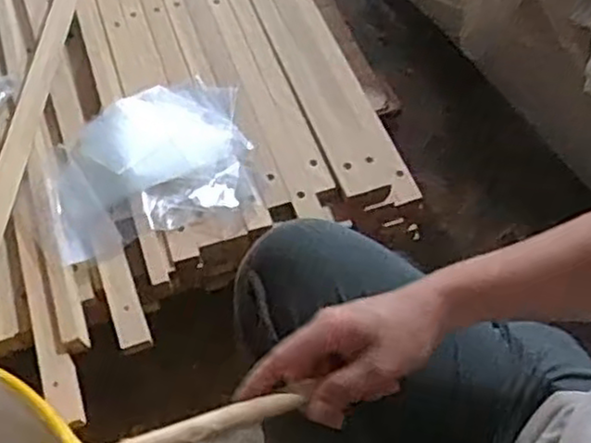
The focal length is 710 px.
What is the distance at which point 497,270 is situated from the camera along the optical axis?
1.574 feet

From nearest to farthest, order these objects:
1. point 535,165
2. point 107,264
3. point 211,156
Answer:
1. point 107,264
2. point 211,156
3. point 535,165

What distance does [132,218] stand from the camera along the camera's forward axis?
0.744 metres

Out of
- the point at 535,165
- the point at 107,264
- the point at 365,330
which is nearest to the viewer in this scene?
the point at 365,330

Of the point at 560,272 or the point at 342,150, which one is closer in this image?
the point at 560,272

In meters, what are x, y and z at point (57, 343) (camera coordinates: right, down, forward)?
(-0.223, 0.114, 0.662)

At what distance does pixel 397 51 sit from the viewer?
48.70 inches

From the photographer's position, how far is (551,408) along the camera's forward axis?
0.522m

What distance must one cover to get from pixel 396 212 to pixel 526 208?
0.963 ft

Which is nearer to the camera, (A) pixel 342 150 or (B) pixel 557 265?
(B) pixel 557 265

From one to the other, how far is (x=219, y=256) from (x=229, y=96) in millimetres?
222

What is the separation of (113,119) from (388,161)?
32.3 centimetres

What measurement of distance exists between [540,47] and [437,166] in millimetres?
217

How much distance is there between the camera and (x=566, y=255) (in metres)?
0.471

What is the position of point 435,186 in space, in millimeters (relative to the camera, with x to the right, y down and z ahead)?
(202, -50, 1027)

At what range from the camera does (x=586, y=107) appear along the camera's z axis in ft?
2.765

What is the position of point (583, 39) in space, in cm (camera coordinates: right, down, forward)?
(33.1, -21.0, 82.9)

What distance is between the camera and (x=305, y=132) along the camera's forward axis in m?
0.838

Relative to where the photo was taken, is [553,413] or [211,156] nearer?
[553,413]

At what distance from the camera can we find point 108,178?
0.764 meters

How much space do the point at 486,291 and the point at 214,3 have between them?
653 mm

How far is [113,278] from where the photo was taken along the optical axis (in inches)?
27.95

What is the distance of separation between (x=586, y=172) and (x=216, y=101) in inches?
18.57
